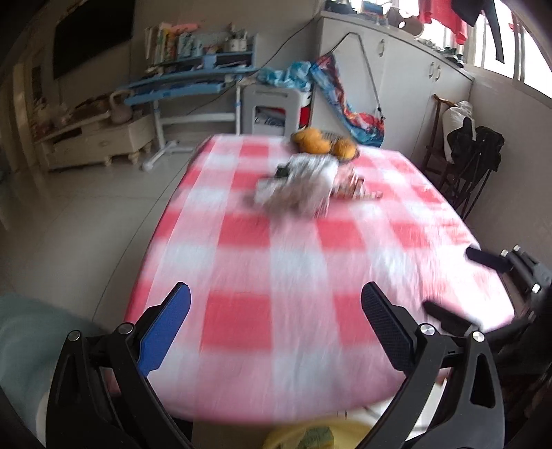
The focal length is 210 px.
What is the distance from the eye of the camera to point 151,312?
0.252ft

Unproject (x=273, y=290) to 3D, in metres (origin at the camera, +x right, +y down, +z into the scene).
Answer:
(-0.001, 0.060, 0.187)

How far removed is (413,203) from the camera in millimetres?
319

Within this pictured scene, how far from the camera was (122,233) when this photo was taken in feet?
2.558

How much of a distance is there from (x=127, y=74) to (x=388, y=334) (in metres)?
1.974

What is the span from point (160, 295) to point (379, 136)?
1399 millimetres

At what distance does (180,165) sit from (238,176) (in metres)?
1.097

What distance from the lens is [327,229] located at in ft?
0.834

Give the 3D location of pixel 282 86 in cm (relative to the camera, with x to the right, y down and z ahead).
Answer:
(4.5, -75.9, 99.2)

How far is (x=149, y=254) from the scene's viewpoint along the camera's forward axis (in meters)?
0.199

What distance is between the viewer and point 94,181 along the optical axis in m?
1.074

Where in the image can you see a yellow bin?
[347, 433]

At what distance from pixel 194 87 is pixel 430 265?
1062mm

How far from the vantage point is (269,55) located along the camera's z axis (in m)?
1.078

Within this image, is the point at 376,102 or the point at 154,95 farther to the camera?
the point at 376,102

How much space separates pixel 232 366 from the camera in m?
0.131

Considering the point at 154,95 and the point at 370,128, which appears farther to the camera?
the point at 370,128
